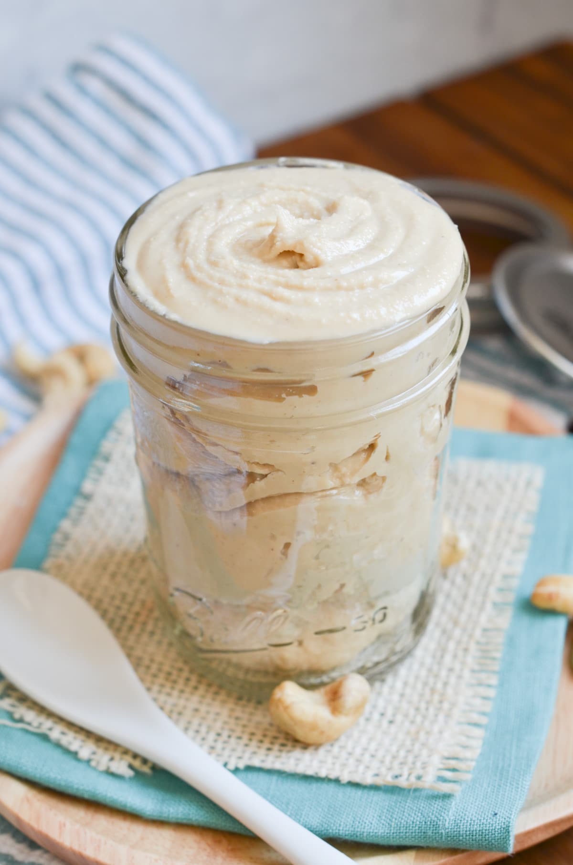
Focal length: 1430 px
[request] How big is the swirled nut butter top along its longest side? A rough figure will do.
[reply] 3 in.
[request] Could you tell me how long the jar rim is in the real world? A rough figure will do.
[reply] 3 in.
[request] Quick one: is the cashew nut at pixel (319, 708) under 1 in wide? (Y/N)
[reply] Y.
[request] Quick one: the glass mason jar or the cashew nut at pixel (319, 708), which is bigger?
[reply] The glass mason jar.
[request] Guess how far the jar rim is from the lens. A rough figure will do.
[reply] 12 in.
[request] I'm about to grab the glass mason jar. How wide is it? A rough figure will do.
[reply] 3 in.
